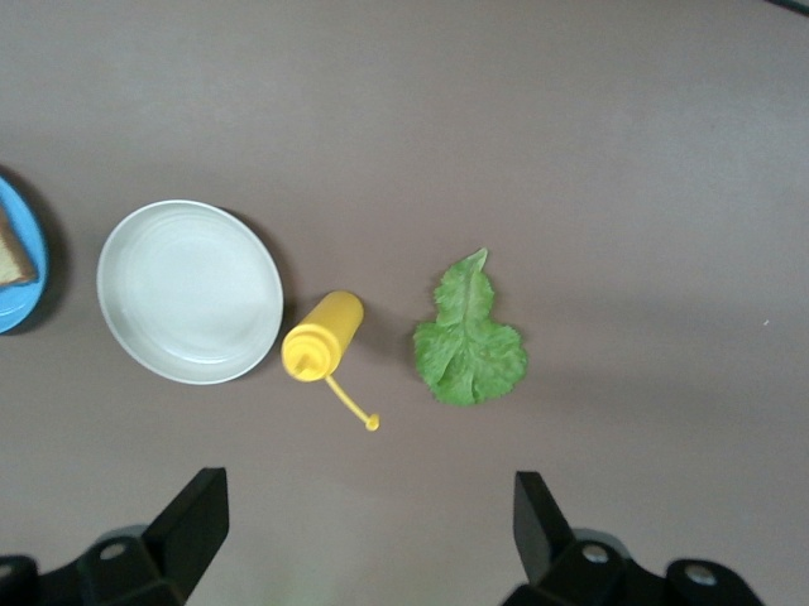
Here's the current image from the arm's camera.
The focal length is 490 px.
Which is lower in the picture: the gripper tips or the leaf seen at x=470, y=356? In the picture, the gripper tips appear lower than the leaf seen at x=470, y=356.
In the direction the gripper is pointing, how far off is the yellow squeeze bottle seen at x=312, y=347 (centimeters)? Around 21.8 cm forward.
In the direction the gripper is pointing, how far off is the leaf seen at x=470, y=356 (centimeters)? Around 34.7 cm forward.
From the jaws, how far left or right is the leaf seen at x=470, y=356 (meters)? 0.080 m right or so.
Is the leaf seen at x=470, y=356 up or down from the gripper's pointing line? The gripper should go down.
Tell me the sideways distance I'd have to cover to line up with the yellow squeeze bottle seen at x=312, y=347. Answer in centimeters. It comes to 6.0 cm left.
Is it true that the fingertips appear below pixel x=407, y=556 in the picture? No.
